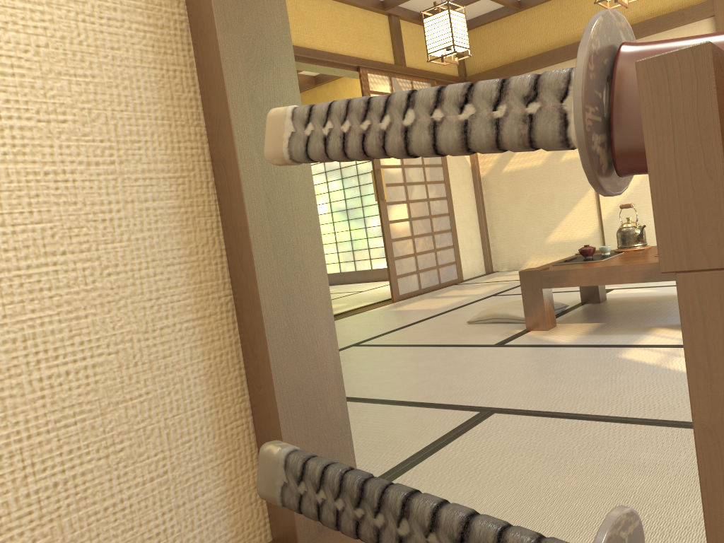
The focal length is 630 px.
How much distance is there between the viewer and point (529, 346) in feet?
10.6

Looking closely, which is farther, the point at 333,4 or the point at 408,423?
the point at 333,4

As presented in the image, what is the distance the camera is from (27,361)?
905 mm

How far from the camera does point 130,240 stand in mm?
1042

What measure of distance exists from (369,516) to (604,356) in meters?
2.59

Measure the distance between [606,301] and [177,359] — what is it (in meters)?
3.71

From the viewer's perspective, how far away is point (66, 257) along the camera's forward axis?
3.15ft

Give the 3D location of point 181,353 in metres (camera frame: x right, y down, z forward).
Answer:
(-0.32, 0.14, 1.10)

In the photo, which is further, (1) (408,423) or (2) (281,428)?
(1) (408,423)

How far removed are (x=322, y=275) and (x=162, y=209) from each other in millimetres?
345

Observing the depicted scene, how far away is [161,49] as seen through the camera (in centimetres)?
111

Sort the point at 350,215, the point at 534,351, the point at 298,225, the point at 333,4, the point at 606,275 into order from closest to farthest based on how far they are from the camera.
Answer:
the point at 298,225 < the point at 534,351 < the point at 606,275 < the point at 333,4 < the point at 350,215

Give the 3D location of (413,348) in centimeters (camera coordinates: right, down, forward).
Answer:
(30, 44, 359)

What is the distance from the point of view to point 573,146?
31cm

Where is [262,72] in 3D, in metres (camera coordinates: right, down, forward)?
(-0.19, -0.38, 1.20)

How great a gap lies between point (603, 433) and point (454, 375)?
3.31 ft

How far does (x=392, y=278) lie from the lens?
6.05 m

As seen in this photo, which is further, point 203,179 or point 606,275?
point 606,275

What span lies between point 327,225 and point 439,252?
297 cm

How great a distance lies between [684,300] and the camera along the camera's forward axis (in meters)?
0.18

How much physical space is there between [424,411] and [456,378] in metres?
0.46

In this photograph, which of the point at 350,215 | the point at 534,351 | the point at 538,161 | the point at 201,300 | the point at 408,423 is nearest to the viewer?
the point at 201,300

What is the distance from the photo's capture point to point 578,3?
260 inches
